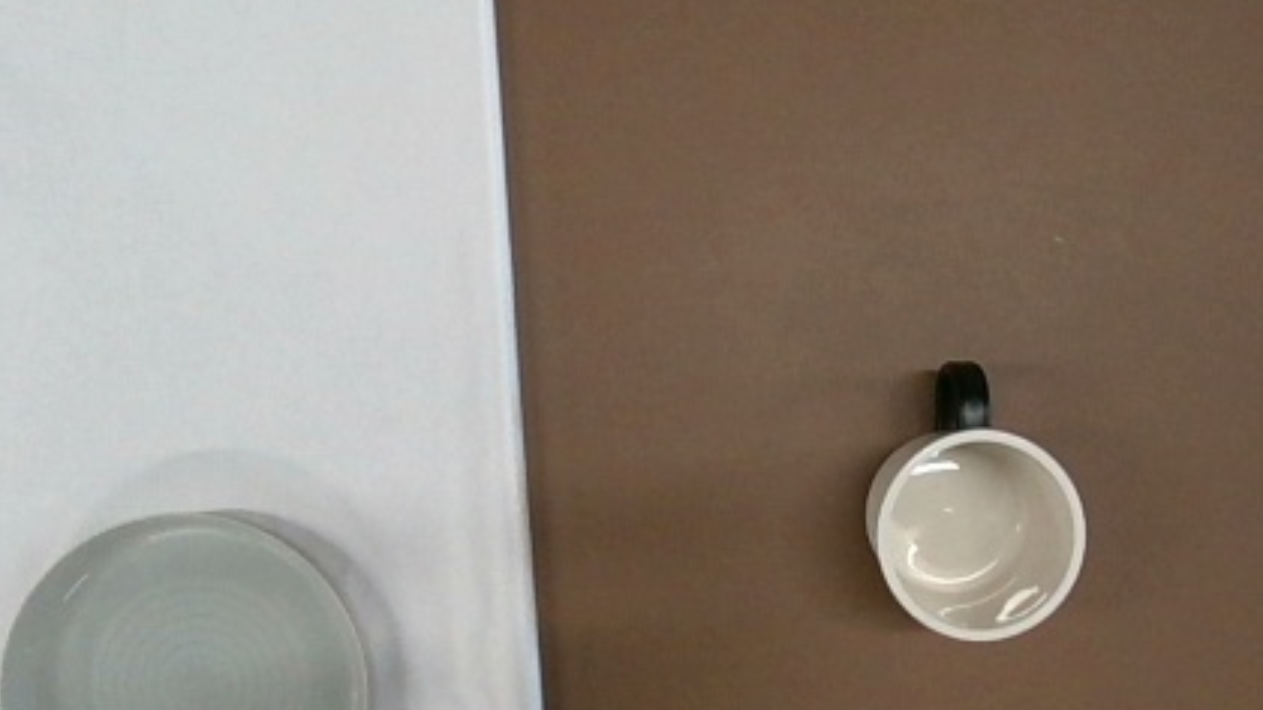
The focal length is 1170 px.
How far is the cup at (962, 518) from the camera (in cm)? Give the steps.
Physical size ≈ 10.1 cm
Edge pixels: (888, 579), (1045, 452)
Size in the image = √((1045 - 888)² + (579 - 452)²) = 202 px
Distance from the camera = focal length × physical size / size in the image = 1170 × 10.1 / 202 = 58.5 cm
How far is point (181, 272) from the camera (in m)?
0.595
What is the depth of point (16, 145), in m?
0.592
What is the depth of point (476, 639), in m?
0.603
